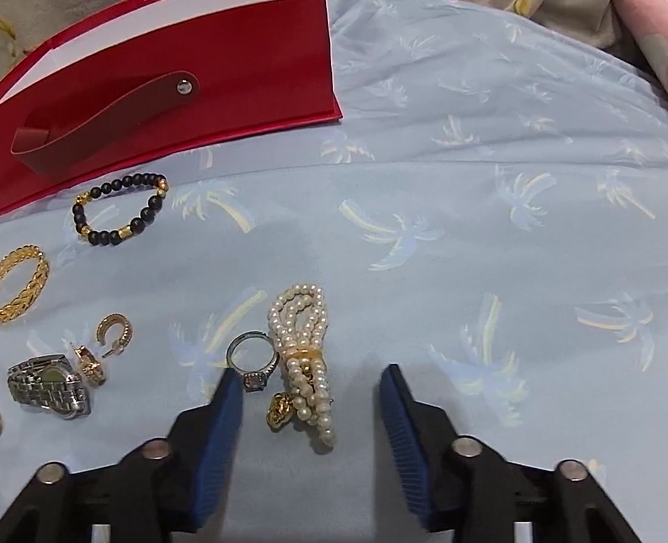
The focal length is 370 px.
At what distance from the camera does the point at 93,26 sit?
12.09 inches

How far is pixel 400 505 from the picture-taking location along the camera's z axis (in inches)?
3.92

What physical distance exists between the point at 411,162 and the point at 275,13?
120 millimetres

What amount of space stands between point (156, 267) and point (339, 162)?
0.373 feet

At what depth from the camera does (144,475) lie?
0.063m

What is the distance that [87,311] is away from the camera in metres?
0.154

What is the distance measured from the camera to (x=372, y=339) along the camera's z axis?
0.460ft

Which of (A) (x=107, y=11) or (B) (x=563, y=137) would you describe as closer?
(B) (x=563, y=137)

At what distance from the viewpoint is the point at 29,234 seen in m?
0.191

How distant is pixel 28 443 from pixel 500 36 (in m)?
0.556

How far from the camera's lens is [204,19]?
171 mm

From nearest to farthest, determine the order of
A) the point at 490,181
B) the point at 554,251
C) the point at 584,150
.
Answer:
the point at 554,251
the point at 490,181
the point at 584,150

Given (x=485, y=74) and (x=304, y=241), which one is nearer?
(x=304, y=241)

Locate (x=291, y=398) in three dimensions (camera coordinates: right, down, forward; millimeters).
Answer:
(-14, 43, 122)

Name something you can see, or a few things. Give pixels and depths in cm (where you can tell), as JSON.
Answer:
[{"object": "silver ring", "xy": [236, 348]}, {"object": "red box", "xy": [167, 63], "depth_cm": 18.7}, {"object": "black bead bracelet", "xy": [158, 200]}, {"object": "silver watch", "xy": [50, 390], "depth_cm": 11.4}, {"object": "pearl bracelet", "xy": [301, 327]}]

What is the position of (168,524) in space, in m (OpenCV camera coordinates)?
(-0.034, 0.052, 0.058)

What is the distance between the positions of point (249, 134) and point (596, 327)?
0.782ft

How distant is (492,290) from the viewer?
152mm
